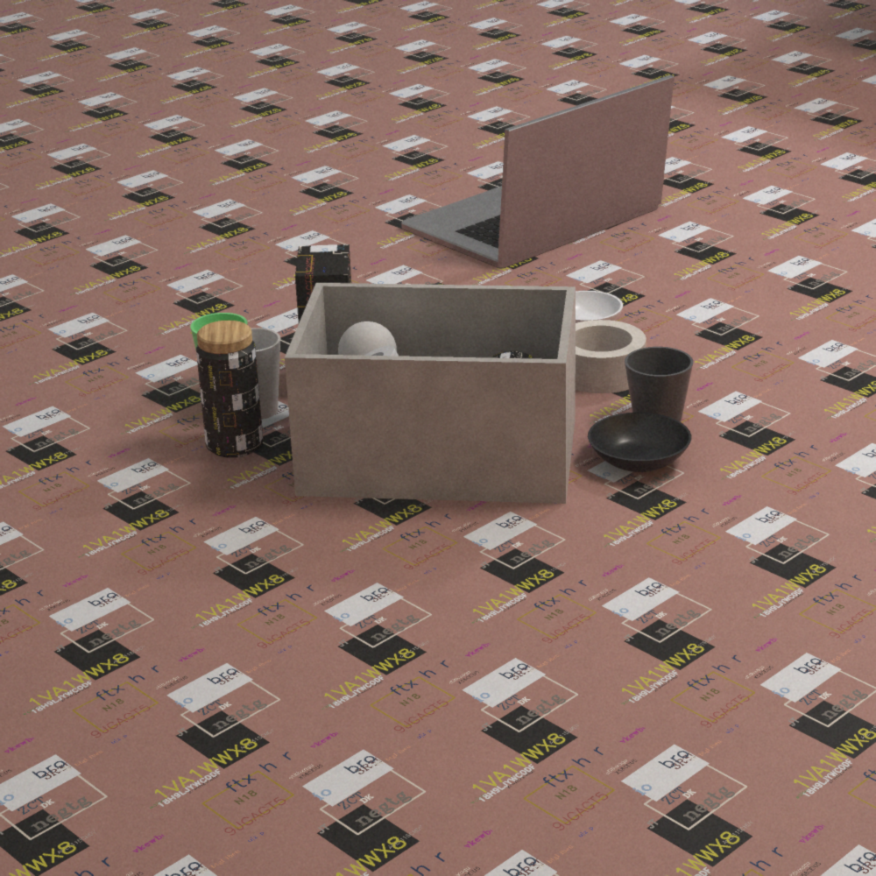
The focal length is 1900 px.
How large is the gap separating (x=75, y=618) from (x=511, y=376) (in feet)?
1.69

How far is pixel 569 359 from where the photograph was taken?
6.828ft

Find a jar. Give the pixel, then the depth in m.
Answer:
(229,389), 2.147 m

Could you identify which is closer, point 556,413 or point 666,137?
point 556,413

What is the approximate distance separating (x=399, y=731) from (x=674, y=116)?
1748 millimetres

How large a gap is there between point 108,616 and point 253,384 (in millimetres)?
371

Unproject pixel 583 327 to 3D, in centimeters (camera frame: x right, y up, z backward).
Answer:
(18.1, 13.8, -236.4)

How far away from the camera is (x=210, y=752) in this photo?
1706mm

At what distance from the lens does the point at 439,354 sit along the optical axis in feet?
7.29

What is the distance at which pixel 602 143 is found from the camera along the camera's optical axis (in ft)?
8.80

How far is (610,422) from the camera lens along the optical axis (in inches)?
85.99

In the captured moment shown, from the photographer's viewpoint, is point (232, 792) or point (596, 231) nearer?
point (232, 792)

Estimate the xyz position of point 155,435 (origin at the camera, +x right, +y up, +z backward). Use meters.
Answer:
(-0.334, 0.003, -2.249)

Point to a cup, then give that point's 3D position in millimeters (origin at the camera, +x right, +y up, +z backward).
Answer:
(659, 380), at (253, 66, -2174)

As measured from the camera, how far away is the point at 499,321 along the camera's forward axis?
219.3 centimetres

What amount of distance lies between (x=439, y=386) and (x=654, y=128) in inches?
34.57

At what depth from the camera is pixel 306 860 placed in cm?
157.3

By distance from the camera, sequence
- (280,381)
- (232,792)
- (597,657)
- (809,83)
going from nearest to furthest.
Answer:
(232,792), (597,657), (280,381), (809,83)

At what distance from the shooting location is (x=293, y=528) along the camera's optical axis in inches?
80.66
